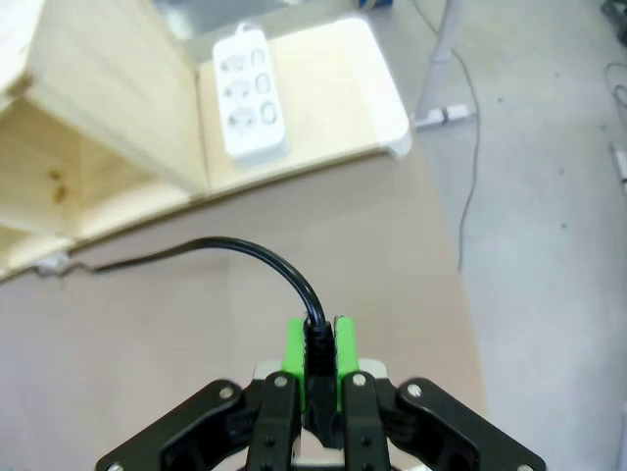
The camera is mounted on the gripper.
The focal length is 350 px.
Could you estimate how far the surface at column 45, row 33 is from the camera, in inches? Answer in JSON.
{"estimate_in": 5.7}
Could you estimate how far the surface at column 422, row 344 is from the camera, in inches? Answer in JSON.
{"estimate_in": 16.1}
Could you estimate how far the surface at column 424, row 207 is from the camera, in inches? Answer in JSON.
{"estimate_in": 16.9}
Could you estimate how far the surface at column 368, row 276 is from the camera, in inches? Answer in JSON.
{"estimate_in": 16.8}
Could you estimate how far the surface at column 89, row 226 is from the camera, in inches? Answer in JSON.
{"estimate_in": 16.3}
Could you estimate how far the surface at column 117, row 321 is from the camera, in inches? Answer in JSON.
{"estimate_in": 18.3}
